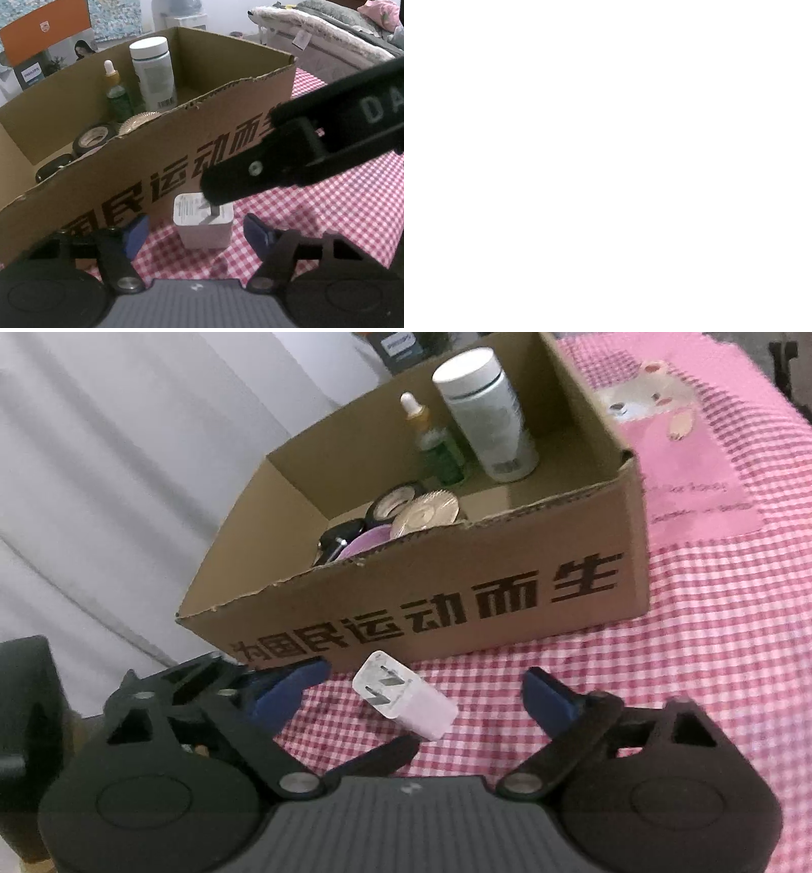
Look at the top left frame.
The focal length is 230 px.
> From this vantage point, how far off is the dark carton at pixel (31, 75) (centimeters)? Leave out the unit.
78.8
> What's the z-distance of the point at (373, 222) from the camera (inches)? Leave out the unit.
7.0
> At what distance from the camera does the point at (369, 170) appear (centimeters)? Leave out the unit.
22.4
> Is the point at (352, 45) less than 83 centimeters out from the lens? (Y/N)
Y.
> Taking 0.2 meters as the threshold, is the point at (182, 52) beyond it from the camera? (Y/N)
Y.
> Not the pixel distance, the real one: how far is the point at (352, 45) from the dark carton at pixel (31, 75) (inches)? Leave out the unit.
50.0
